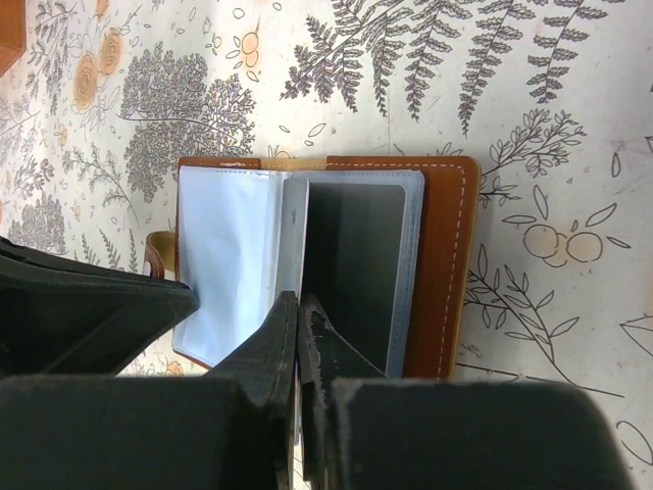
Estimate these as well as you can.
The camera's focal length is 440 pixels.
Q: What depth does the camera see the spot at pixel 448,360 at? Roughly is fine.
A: 5 inches
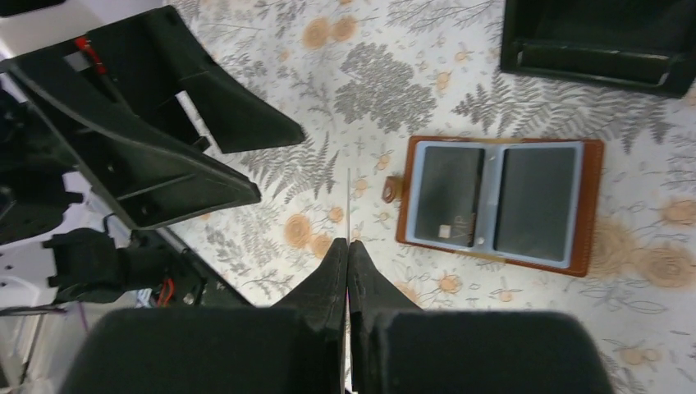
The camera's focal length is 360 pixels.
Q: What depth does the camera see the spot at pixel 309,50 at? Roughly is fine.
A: 17 inches
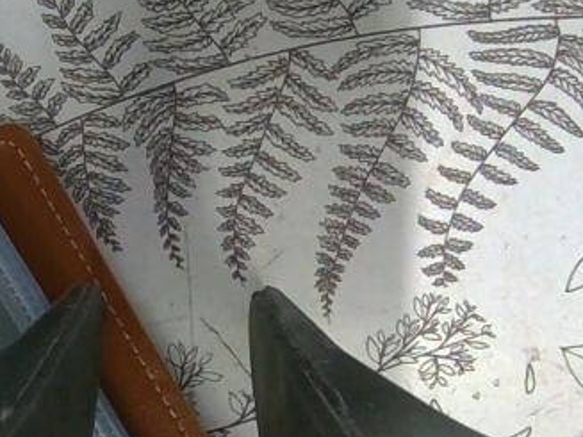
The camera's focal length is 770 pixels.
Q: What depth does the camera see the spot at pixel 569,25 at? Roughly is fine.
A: 6 inches
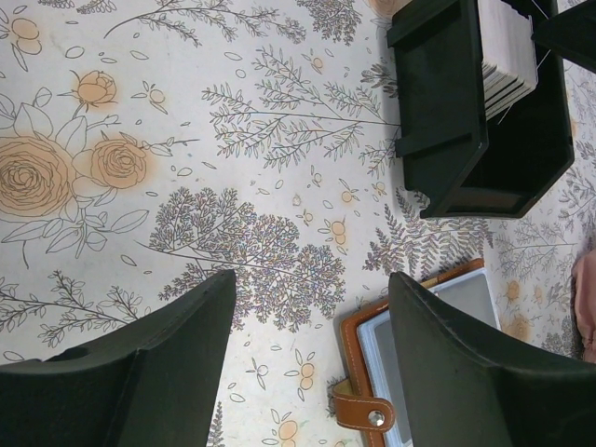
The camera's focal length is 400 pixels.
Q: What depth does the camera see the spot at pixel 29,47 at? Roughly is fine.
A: 8 inches
